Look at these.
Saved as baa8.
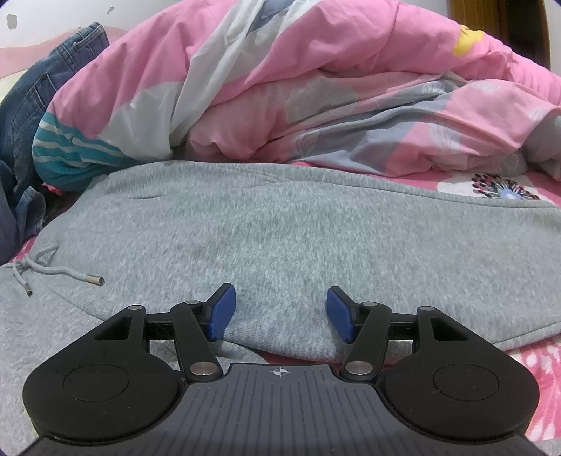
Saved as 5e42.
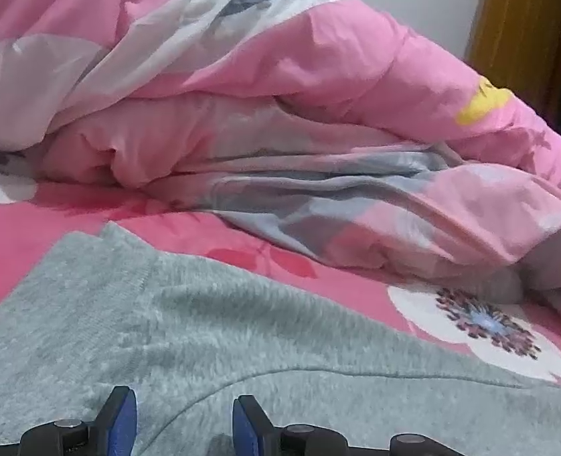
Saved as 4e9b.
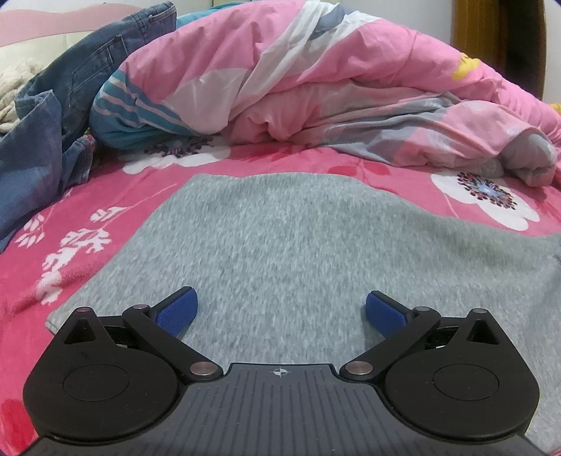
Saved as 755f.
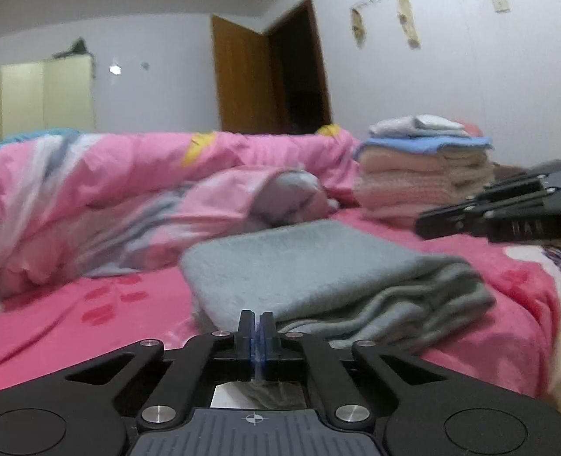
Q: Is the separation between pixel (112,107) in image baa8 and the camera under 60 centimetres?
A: Yes
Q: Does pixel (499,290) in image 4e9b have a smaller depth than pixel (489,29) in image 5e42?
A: Yes
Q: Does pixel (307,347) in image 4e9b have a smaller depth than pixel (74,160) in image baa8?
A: Yes
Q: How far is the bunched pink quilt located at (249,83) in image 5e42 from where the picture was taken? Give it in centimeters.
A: 43.8 centimetres
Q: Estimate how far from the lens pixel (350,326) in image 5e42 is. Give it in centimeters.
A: 26.8 centimetres
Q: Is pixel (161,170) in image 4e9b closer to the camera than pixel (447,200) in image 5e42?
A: Yes
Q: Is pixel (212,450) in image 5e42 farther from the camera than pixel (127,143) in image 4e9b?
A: No
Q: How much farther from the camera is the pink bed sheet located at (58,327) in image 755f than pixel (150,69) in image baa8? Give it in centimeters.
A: 8.2 centimetres
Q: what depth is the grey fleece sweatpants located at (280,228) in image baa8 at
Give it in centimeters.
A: 21.3 centimetres
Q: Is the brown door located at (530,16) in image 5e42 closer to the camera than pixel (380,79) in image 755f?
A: No
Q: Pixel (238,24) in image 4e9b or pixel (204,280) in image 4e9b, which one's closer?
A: Pixel (204,280) in image 4e9b
